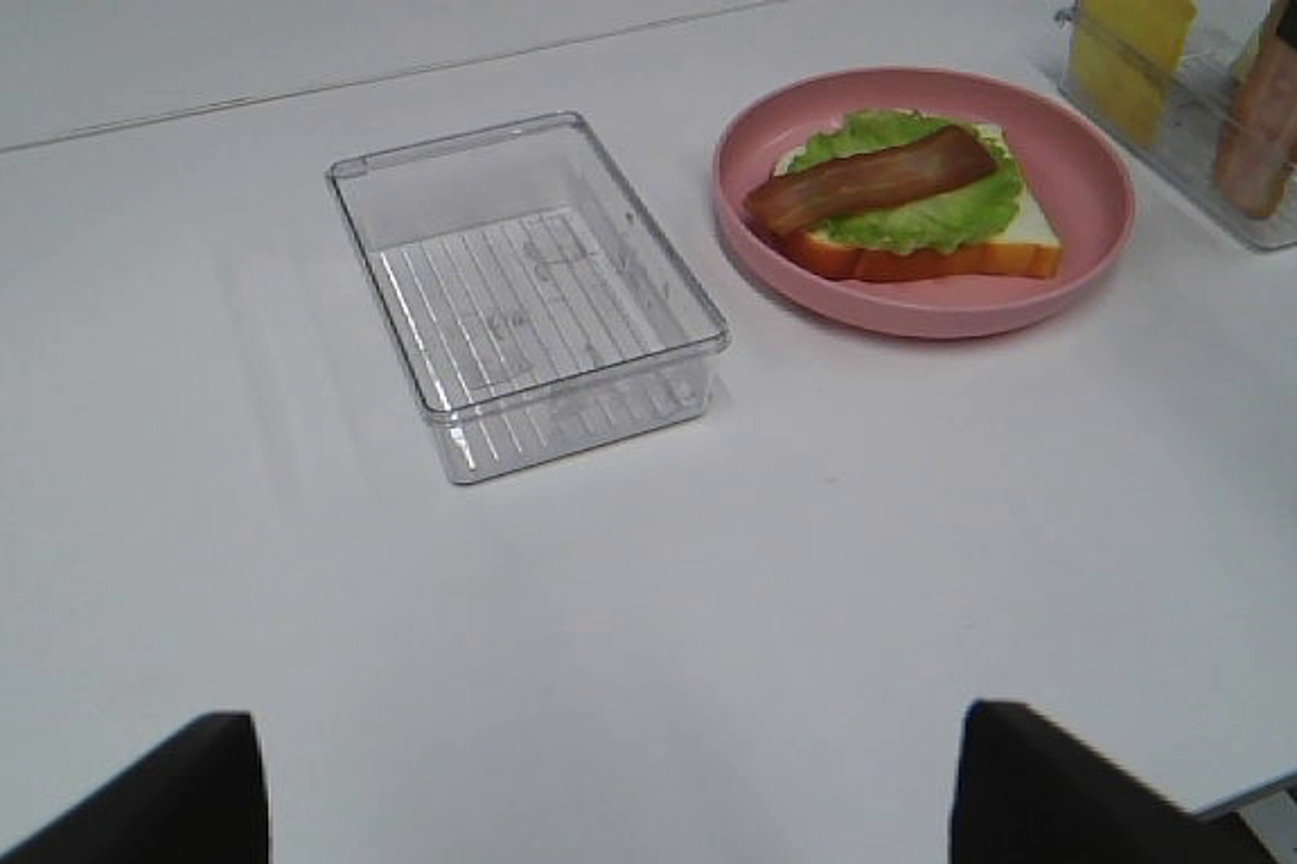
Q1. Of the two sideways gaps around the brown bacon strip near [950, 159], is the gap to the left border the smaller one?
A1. no

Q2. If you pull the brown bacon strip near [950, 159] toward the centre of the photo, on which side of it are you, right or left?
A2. left

